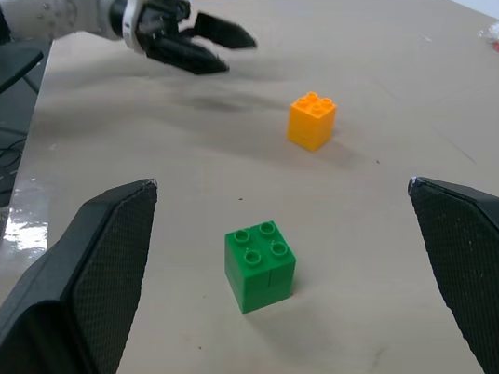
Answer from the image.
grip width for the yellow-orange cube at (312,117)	0.042 m
